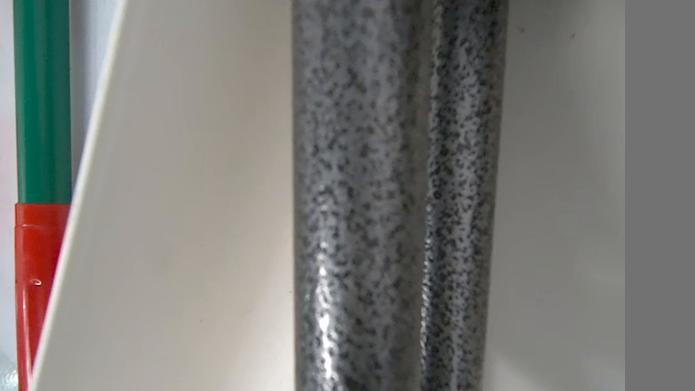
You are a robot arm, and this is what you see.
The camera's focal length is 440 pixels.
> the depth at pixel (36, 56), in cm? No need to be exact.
22 cm.
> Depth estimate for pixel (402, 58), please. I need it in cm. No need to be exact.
6 cm.
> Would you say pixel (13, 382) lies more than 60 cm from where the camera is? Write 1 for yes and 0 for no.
0
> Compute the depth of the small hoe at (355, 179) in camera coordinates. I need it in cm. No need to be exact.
6 cm.
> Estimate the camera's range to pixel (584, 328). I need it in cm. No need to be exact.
10 cm.
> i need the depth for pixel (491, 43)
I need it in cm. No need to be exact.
9 cm.
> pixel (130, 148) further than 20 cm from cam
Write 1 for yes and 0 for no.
0
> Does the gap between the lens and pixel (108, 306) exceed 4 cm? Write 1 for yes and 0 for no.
1
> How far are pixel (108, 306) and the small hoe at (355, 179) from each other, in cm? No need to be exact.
7 cm.
